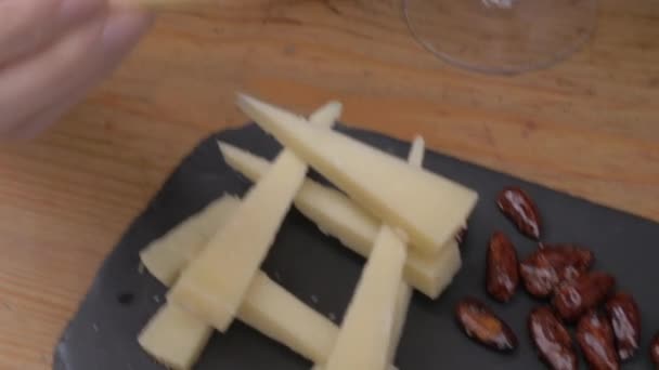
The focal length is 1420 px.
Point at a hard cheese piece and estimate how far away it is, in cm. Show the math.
Location: (374, 177)
Opposite edges: (237, 102), (461, 225)
Apparent span = √((461 − 237)² + (225 − 102)²) = 256 px
Real span ≈ 8.0 cm
Distance from the camera = focal length × real span / apparent span = 1420 × 8.0 / 256 = 44.4 cm
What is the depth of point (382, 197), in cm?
44.0
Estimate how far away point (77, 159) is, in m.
0.494
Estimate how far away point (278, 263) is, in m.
0.459
